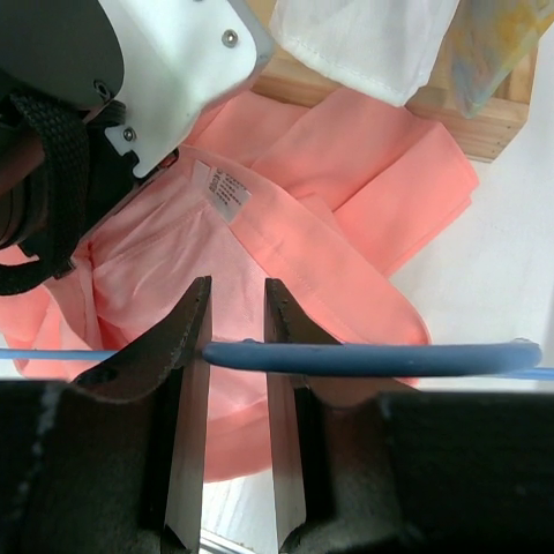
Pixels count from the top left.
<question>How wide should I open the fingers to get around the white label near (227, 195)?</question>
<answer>0.7 inches</answer>
